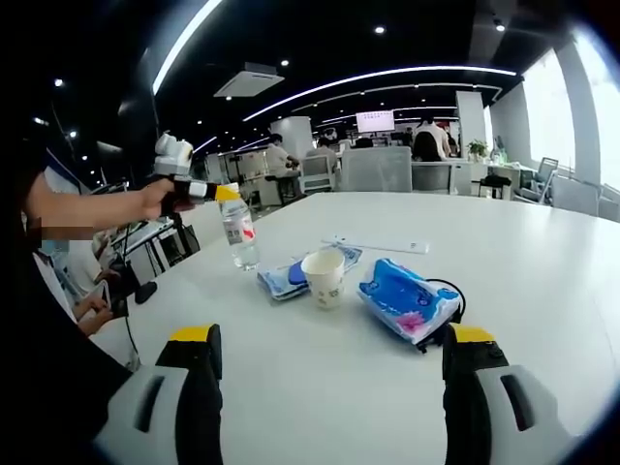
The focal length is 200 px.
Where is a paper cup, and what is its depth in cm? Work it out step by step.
Pixel: (324, 265)
Endpoints: (318, 251), (339, 303)
Apparent span = sqrt((339 - 318)^2 + (303 - 251)^2) = 56 px
Physical span ≈ 10.1 cm
Distance from the camera = focal length * physical span / apparent span = 200 * 10.1 / 56 = 36.1 cm
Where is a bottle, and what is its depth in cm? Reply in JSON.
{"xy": [235, 212], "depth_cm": 36.0}
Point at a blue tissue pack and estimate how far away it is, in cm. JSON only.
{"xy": [414, 305], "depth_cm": 25.1}
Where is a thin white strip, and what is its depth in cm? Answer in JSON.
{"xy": [403, 70], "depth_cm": 276.2}
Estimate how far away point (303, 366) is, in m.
0.244
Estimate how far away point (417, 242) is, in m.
0.520
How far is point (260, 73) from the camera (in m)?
2.406
